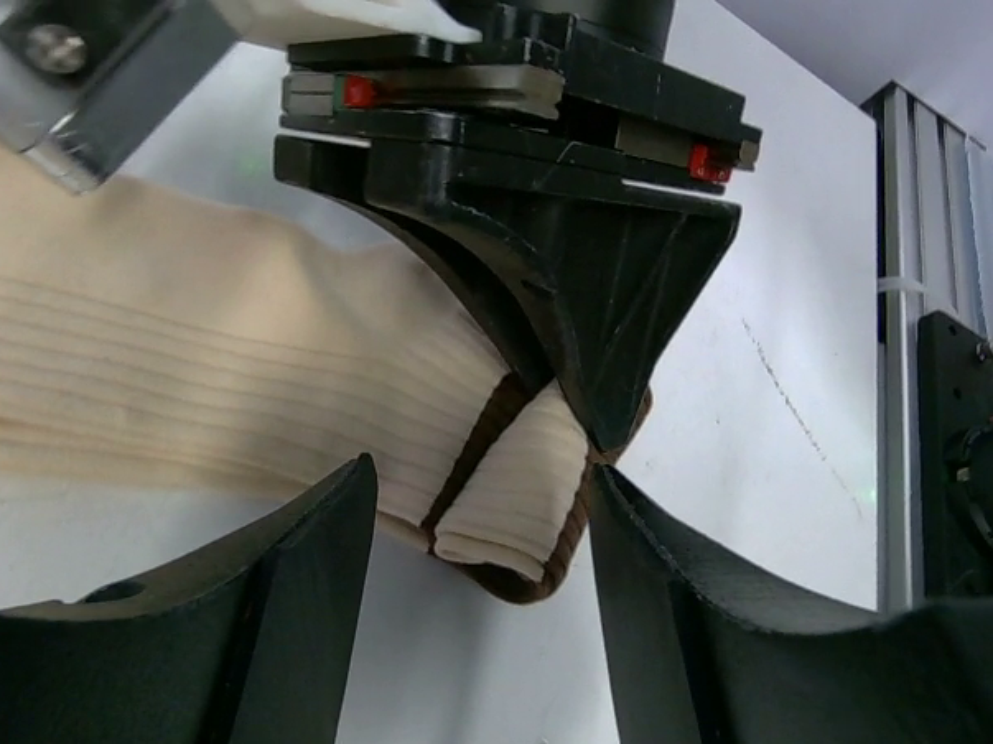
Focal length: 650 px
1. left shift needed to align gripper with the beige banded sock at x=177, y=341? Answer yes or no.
yes
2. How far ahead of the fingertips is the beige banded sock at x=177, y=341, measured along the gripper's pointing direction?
4.5 cm
